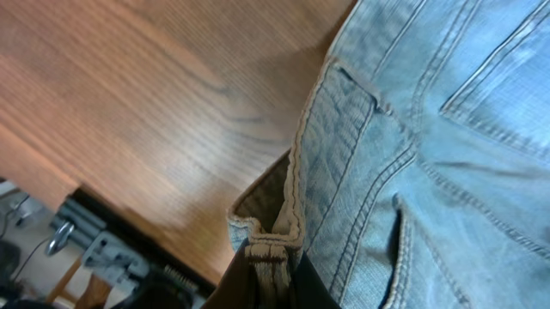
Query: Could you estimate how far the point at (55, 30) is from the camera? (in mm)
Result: It's 240 mm away.
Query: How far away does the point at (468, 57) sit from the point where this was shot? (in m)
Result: Approximately 0.200 m.
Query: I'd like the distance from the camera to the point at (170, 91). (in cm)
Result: About 24.9 cm.
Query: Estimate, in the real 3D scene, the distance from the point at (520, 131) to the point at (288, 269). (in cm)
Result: I get 23.3 cm.
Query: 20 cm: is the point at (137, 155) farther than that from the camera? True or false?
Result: True
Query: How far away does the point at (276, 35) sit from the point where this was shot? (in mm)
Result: I'd say 218 mm.
